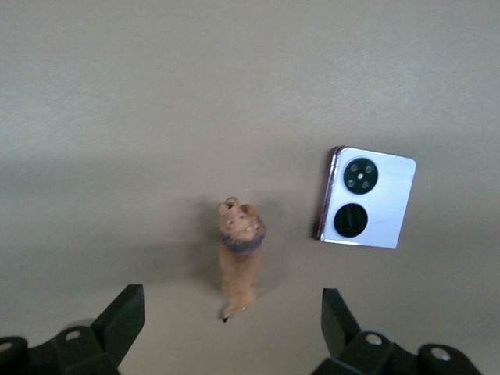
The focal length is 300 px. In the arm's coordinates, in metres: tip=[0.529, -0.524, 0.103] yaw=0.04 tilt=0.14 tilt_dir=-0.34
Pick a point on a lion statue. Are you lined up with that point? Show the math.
Lion statue: at (240, 258)
Going straight down, the gripper lands at: (228, 266)
Error right in the picture ~ 0.007 m
Error up in the picture ~ 0.009 m
Picture right, in the arm's axes = (cos(yaw), sin(yaw)) = (cos(0.04), sin(0.04)) = (0.999, 0.040)
Picture up, in the arm's axes = (-sin(yaw), cos(yaw)) = (-0.040, 0.999)
Move = error right * picture right + error up * picture up = 0.007 * (0.999, 0.040) + 0.009 * (-0.040, 0.999) = (0.007, 0.009) m
New position = tip + move = (0.529, -0.524) + (0.007, 0.009) = (0.536, -0.515) m
Distance to move = sqrt(0.007**2 + 0.009**2) = 0.011 m
Lined up (within 0.02 m)? 0.011 < 0.02, so yes
